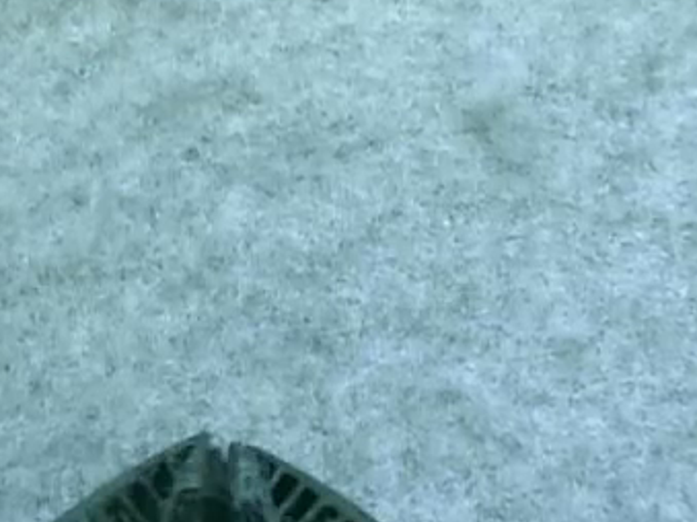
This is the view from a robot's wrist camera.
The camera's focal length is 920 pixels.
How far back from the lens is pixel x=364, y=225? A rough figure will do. ~0.19 meters
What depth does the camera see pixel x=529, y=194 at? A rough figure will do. ~0.20 meters
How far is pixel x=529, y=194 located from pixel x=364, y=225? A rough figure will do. ~0.04 meters
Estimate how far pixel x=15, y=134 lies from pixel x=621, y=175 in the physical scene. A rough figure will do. ~0.13 meters
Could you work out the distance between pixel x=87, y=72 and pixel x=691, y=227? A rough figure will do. ~0.13 meters
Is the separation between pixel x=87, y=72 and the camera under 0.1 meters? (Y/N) N
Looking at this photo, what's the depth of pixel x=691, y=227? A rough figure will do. ~0.20 meters
